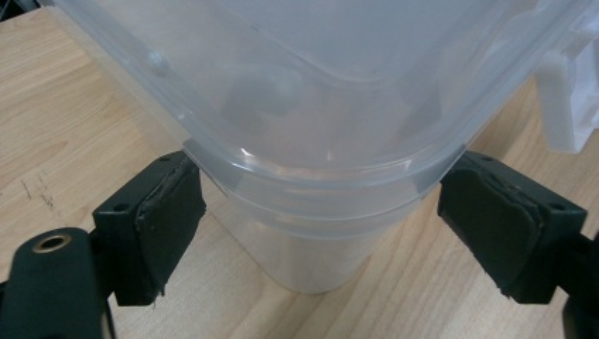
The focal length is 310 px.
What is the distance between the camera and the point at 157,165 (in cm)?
9.1

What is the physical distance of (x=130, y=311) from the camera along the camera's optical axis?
0.14 m

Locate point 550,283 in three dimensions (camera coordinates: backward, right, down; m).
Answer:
(-0.072, 0.060, 0.027)

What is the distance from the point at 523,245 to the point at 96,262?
9.6 centimetres

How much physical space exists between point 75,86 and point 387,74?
236 millimetres

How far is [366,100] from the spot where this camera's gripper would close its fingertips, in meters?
0.12

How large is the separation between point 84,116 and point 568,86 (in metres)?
0.28

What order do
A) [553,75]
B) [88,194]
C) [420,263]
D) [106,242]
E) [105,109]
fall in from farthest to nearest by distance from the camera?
[105,109] → [88,194] → [420,263] → [553,75] → [106,242]

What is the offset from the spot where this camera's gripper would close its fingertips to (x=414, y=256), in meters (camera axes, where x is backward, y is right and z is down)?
(-0.049, 0.051, 0.044)

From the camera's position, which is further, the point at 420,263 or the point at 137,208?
the point at 420,263

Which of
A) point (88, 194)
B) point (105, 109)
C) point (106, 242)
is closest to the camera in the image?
point (106, 242)

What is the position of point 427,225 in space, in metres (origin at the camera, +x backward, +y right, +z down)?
(-0.171, 0.071, 0.031)

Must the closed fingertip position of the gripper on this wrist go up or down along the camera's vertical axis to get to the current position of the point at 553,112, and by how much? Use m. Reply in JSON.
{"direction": "up", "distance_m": 0.028}

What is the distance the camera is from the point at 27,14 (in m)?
0.29

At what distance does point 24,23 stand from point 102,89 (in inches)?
5.29

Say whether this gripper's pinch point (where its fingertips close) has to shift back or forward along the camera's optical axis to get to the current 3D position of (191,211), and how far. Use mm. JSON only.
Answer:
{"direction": "back", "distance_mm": 18}

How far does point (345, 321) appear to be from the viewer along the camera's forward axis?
0.14 metres

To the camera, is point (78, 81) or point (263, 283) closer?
point (263, 283)

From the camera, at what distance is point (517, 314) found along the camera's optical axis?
14.5 centimetres

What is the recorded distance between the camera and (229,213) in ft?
0.53

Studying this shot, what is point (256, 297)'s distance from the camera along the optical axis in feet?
0.49

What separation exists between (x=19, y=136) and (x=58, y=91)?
4.5 cm

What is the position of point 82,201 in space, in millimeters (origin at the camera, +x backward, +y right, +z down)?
(-178, -127, 18)

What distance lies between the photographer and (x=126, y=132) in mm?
208

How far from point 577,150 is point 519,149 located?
0.07 metres

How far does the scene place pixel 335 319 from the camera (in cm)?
14.4

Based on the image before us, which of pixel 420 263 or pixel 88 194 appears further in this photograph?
pixel 88 194
